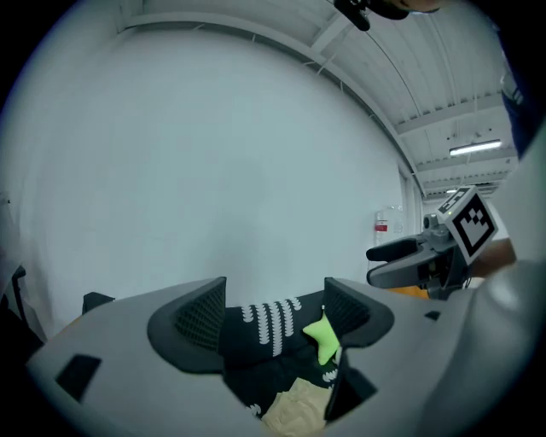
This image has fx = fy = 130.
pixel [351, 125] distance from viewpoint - 85.6 centimeters
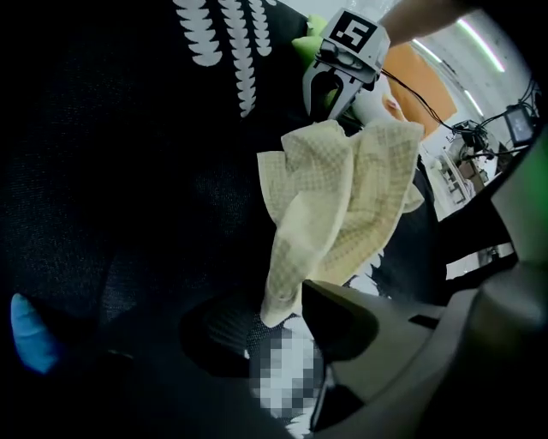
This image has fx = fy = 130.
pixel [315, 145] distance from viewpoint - 12.5 centimeters
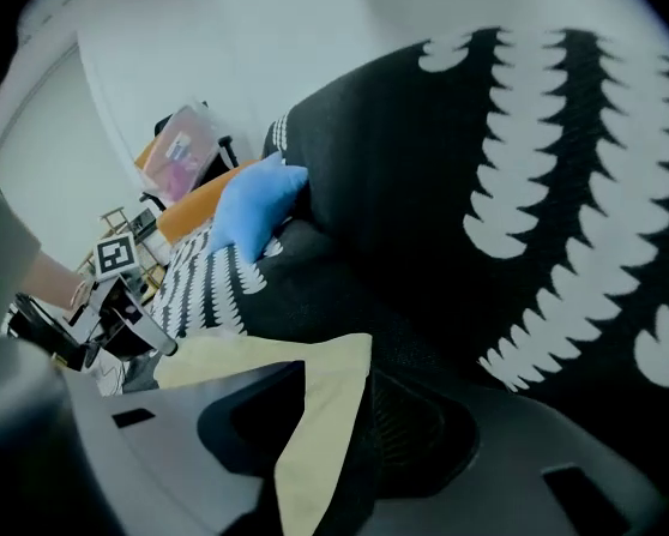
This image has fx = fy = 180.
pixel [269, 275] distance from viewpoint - 31.3 centimeters
